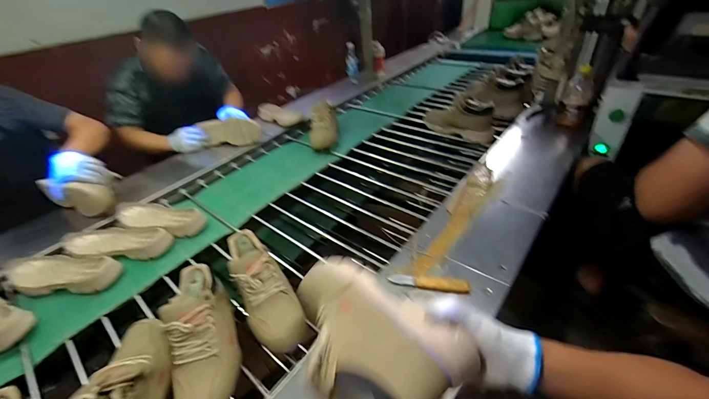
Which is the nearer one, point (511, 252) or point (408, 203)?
point (511, 252)

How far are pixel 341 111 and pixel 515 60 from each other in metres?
0.846

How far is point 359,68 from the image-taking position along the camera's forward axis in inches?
68.88

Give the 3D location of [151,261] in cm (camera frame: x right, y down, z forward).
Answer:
(-53.5, 16.4, 81.0)

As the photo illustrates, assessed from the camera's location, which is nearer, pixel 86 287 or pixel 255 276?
pixel 255 276

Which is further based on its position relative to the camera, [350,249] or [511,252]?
[350,249]

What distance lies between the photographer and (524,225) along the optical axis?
76.2 centimetres

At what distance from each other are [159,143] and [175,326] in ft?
3.725

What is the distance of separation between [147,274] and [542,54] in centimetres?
153.0

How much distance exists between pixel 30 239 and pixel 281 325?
107.4 cm

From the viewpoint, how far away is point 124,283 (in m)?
0.770

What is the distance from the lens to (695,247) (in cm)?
59.3

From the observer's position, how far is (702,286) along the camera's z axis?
590mm

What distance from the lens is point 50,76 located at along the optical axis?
1130 millimetres

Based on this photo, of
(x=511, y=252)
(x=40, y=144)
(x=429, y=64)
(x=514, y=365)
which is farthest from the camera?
(x=429, y=64)

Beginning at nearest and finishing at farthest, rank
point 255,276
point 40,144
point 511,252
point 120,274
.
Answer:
point 255,276
point 511,252
point 120,274
point 40,144

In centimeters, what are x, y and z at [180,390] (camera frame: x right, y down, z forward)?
(-28.6, 31.3, 50.5)

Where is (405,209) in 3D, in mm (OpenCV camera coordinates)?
(152, 29, 909)

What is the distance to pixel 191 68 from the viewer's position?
4.734ft

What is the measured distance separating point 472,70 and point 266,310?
69.16 inches

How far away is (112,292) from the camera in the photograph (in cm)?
75.7

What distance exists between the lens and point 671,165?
1.819 feet

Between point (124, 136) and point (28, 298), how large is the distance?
76.0 centimetres
